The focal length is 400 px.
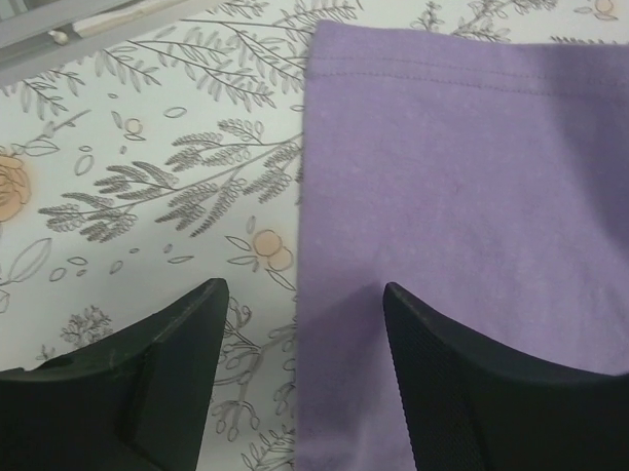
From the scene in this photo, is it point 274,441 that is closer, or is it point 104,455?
point 104,455

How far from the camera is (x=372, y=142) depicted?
0.524 ft

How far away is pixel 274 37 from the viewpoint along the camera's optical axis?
0.158m

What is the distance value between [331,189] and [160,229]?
0.067 metres

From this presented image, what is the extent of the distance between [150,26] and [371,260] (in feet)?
0.416

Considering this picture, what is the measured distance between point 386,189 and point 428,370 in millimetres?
82

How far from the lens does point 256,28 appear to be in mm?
157

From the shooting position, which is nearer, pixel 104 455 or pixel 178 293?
pixel 104 455

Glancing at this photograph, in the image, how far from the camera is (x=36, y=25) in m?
0.155

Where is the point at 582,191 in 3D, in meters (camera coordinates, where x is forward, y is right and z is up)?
(0.168, 0.111, 0.018)

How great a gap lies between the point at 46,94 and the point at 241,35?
0.077 m

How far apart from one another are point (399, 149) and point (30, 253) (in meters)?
0.145

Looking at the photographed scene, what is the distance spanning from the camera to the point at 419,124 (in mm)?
162

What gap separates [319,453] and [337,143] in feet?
0.395

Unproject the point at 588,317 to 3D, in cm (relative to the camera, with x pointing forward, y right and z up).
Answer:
(16.6, 11.3, -3.4)

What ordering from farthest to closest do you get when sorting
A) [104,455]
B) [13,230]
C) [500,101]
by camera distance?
1. [500,101]
2. [13,230]
3. [104,455]

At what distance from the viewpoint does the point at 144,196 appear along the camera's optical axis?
15.0 centimetres

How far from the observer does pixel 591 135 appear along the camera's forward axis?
0.169 metres

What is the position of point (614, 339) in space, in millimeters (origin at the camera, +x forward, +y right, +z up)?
(167, 124, -43)

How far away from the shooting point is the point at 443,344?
8.7 centimetres

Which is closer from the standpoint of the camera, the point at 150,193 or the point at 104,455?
the point at 104,455

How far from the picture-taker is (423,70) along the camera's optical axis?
163 millimetres

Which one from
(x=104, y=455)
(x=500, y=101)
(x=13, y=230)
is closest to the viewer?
(x=104, y=455)
